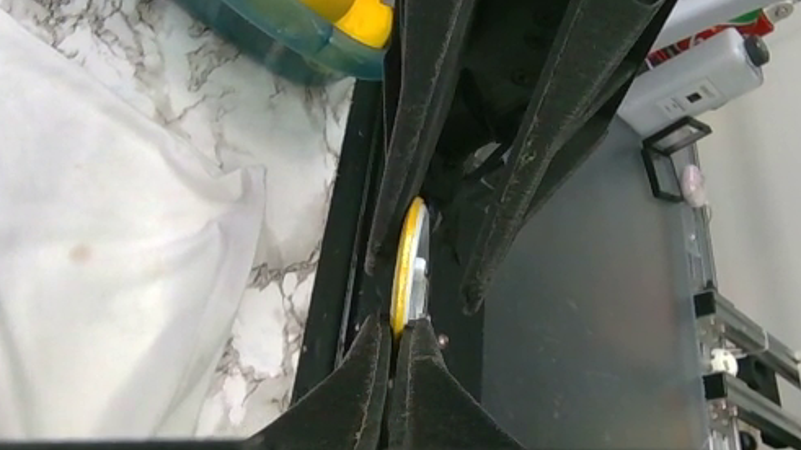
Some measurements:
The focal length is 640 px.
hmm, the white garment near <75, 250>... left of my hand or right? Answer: left
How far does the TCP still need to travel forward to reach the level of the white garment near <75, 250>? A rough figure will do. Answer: 13 centimetres
